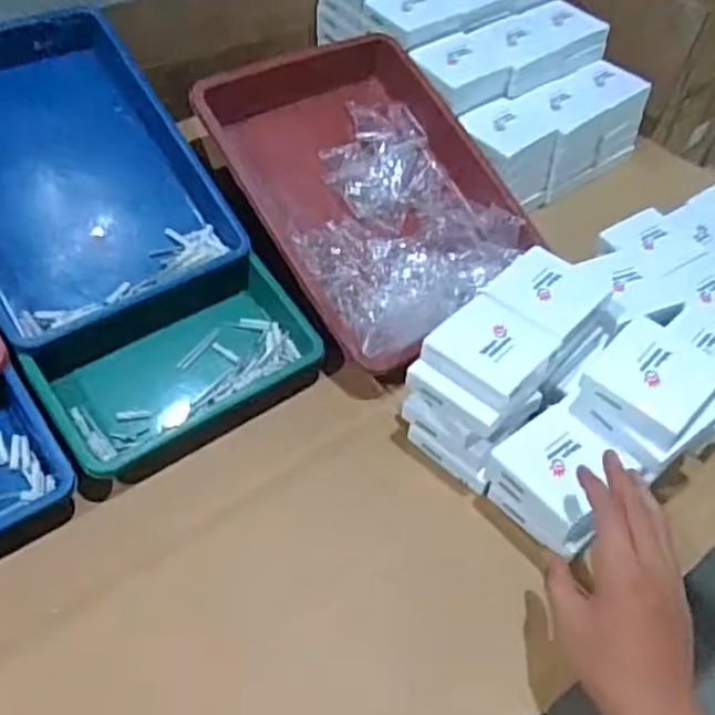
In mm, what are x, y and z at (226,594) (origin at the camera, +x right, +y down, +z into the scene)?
(-107, 193, 597)

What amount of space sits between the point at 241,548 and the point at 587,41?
69.9cm

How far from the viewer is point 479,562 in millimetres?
597

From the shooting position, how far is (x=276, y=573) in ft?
1.998

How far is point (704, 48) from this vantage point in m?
1.623

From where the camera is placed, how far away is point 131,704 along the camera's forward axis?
54.3 centimetres

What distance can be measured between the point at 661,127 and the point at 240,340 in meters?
1.407

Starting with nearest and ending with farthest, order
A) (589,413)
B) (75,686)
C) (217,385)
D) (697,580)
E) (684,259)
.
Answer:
(75,686) → (589,413) → (217,385) → (684,259) → (697,580)

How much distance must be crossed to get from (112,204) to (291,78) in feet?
0.779

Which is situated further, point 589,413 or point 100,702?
point 589,413

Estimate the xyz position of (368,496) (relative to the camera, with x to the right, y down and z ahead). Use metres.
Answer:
(0.009, 0.122, 0.642)

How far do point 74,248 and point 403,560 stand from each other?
430mm

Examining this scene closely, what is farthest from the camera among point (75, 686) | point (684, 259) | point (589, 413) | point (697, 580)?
point (697, 580)

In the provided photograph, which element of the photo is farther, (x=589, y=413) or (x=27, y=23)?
(x=27, y=23)

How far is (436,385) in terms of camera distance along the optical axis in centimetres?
59.9

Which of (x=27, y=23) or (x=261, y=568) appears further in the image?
(x=27, y=23)

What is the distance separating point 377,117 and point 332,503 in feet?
1.457

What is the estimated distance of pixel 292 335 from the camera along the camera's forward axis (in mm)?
712

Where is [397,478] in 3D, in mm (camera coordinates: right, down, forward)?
(36, 107, 648)

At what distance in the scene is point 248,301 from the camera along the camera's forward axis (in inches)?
28.44

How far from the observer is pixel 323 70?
822 mm

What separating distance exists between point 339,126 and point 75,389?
402 mm

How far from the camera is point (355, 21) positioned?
35.03 inches
